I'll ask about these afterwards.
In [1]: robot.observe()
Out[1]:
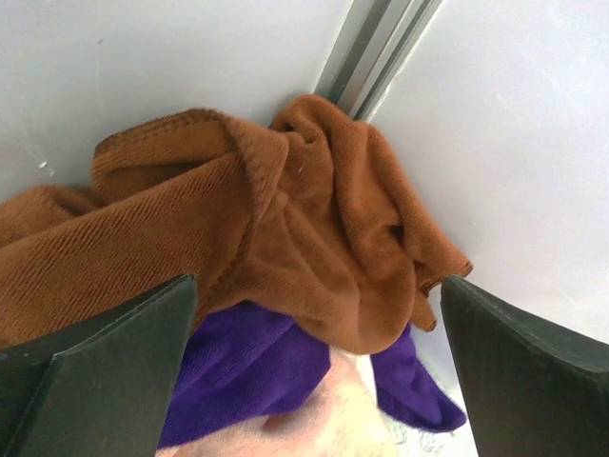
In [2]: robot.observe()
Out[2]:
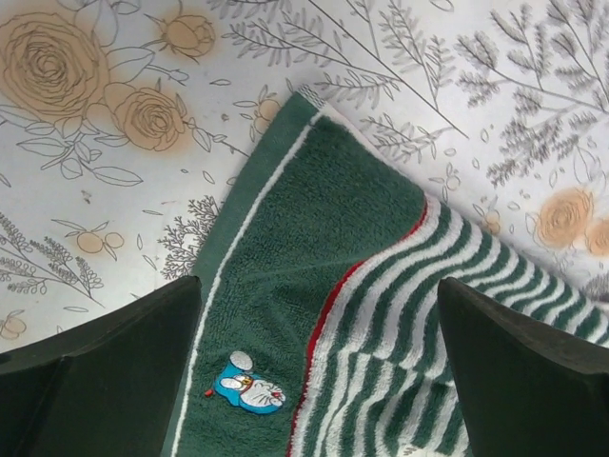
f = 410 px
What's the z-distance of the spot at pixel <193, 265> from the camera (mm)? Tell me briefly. Depth: 212 mm.
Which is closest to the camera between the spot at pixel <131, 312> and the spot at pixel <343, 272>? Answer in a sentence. The spot at pixel <131, 312> is nearer the lens.
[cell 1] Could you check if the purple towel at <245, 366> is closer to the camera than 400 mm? Yes
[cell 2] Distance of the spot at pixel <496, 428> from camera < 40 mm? No
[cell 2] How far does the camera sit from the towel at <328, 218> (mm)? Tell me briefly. Roughly 202 mm from the viewpoint.
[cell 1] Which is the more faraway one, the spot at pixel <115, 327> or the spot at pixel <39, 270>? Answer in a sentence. The spot at pixel <39, 270> is further away.
